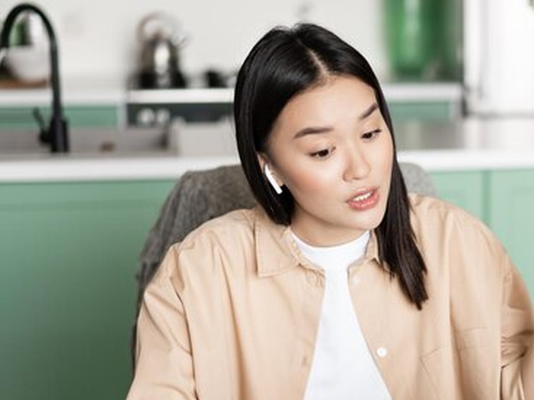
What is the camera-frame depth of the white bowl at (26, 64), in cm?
652.6
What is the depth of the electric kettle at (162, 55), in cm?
704.6
